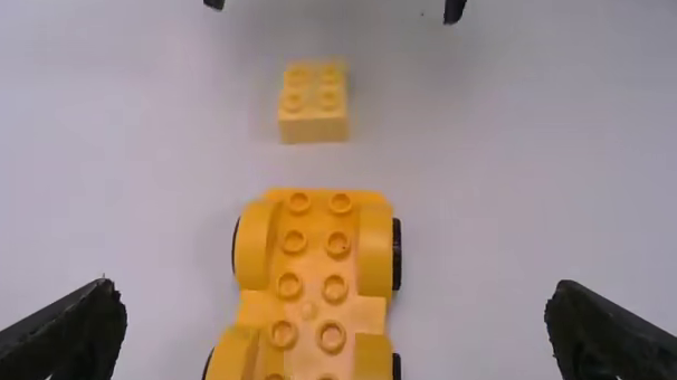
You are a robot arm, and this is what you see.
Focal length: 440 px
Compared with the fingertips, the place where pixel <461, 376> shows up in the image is lower.
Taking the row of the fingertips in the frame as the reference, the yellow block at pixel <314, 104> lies above it.
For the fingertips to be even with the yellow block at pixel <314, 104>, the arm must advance 0.120 m.
